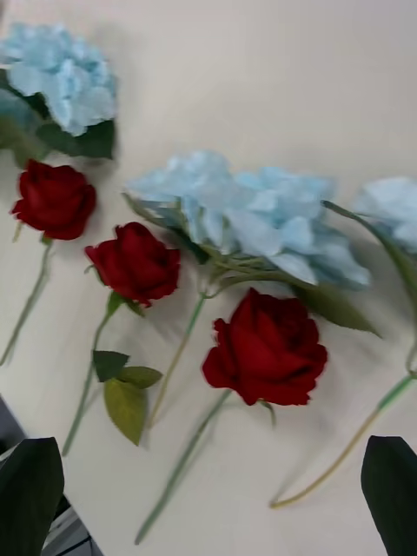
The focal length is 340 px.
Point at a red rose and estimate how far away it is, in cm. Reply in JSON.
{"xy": [268, 348], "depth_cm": 22.6}
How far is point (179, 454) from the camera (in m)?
0.34
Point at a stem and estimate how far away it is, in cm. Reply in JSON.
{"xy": [173, 481], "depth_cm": 34.1}
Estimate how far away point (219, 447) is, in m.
0.32
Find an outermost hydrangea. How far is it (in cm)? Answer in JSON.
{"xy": [76, 83], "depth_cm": 36.3}
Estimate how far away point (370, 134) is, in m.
0.26
